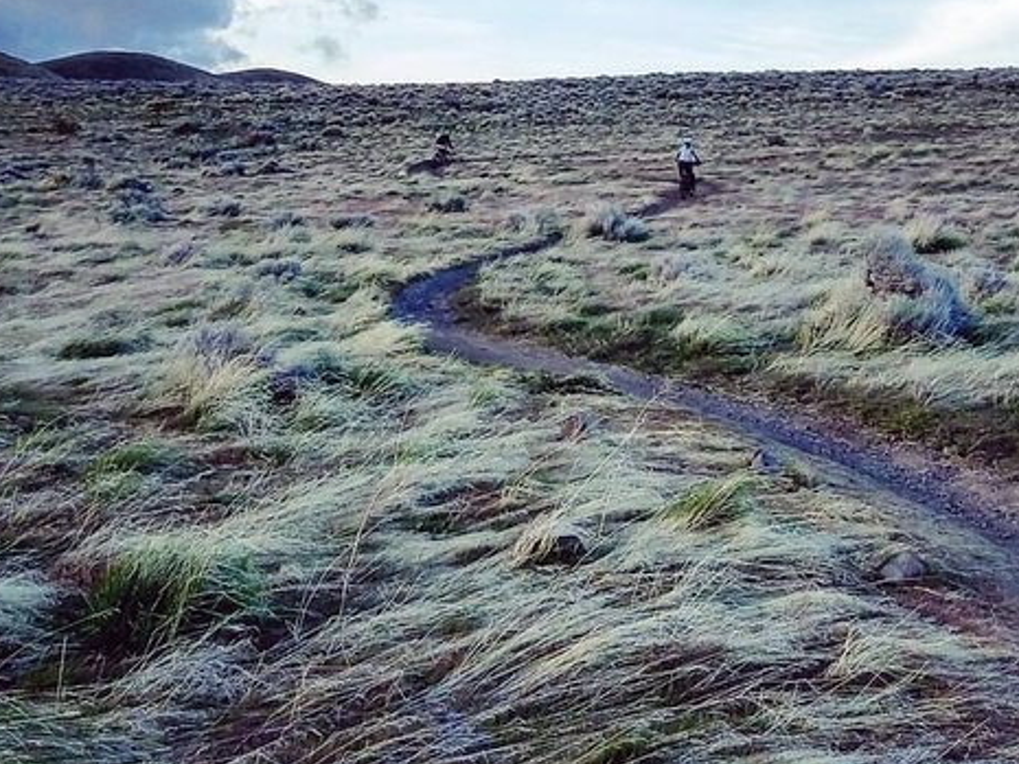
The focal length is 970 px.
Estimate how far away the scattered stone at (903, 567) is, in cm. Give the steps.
Endpoints: (875, 570), (931, 570)
True size ≈ 27.6 cm
Apparent size = 931 - 875 = 56 px
Distance = focal length * true size / apparent size = 970 * 27.6 / 56 = 478.1 cm
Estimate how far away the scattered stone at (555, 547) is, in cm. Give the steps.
Endpoints: (514, 551), (587, 548)
True size ≈ 36.6 cm
Apparent size = sqrt((587 - 514)^2 + (551 - 548)^2) = 73 px
Distance = focal length * true size / apparent size = 970 * 36.6 / 73 = 486.3 cm
